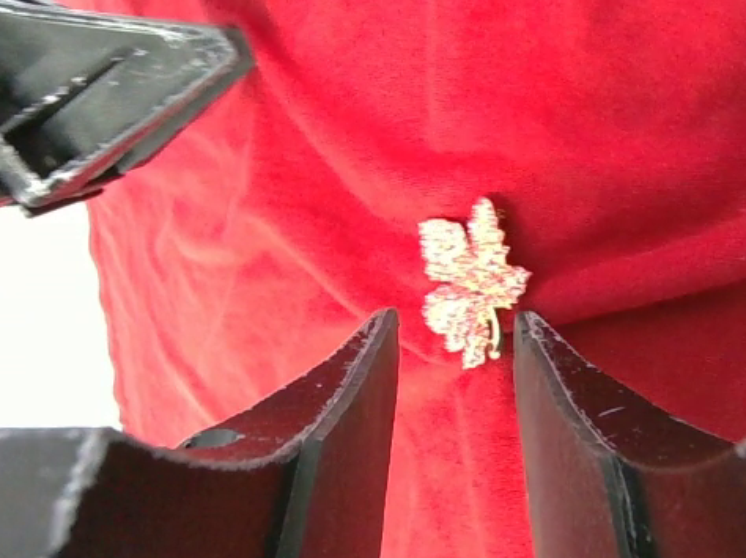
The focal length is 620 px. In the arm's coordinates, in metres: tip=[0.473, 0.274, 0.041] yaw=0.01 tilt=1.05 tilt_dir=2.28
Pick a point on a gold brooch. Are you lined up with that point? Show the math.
Gold brooch: pixel (465, 260)
Where the gripper would land if lowered straight down: (484, 314)
Error right in the image ≈ -0.007 m
Error up in the image ≈ 0.014 m
Image right, in the arm's axes = (cos(yaw), sin(yaw)) = (cos(0.01), sin(0.01)) = (1.000, 0.010)
Image up, in the arm's axes = (-sin(yaw), cos(yaw)) = (-0.010, 1.000)
Move = error right × image right + error up × image up = -0.007 × (1.000, 0.010) + 0.014 × (-0.010, 1.000) = (-0.007, 0.014) m
Goal = tip + move = (0.473, 0.274) + (-0.007, 0.014) = (0.466, 0.288) m
Distance to move = √((-0.007)² + 0.014²) = 0.016 m
Lined up (within 0.02 m)? 0.016 < 0.02, so yes
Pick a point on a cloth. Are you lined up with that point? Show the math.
Cloth: pixel (690, 71)
Where the gripper would land if lowered straight down: (484, 314)
Error right in the image ≈ 0.052 m
Error up in the image ≈ 0.055 m
Image right, in the arm's axes = (cos(yaw), sin(yaw)) = (cos(0.01), sin(0.01)) = (1.000, 0.010)
Image up, in the arm's axes = (-sin(yaw), cos(yaw)) = (-0.010, 1.000)
Move = error right × image right + error up × image up = 0.052 × (1.000, 0.010) + 0.055 × (-0.010, 1.000) = (0.051, 0.056) m
Goal = tip + move = (0.473, 0.274) + (0.051, 0.056) = (0.524, 0.330) m
Distance to move = √(0.051² + 0.056²) = 0.076 m
Lined up (within 0.02 m)? 0.076 ≥ 0.02, so no
